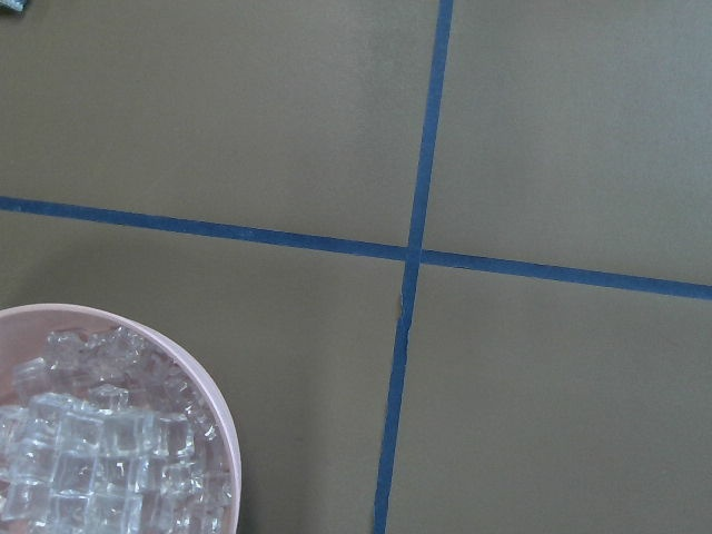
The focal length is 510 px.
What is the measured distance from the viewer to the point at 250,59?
14.91 inches

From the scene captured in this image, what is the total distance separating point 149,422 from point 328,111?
241 mm

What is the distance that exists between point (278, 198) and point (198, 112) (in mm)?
87

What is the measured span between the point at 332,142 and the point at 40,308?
0.213 metres

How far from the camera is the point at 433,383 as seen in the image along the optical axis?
36.3cm

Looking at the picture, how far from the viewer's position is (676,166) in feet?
1.204

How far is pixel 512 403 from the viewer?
0.361 metres

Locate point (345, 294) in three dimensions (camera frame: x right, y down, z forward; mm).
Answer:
(-9, 21, 368)

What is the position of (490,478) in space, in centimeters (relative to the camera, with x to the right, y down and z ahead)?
(9.3, 14.9, 35.9)

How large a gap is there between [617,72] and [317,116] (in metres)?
0.220

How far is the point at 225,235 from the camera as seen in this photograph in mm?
373

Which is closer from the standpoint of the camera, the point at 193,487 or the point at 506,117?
the point at 193,487

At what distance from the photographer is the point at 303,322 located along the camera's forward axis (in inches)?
14.48

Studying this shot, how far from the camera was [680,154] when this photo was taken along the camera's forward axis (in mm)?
368

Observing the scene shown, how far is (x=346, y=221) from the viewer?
37.1cm

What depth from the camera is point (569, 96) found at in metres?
0.372

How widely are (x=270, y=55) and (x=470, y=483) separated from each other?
33.9cm

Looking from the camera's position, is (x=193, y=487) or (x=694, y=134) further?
(x=694, y=134)

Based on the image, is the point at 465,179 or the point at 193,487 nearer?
the point at 193,487

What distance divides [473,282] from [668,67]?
0.211m

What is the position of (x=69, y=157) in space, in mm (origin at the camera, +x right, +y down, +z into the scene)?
(-212, -79, 378)
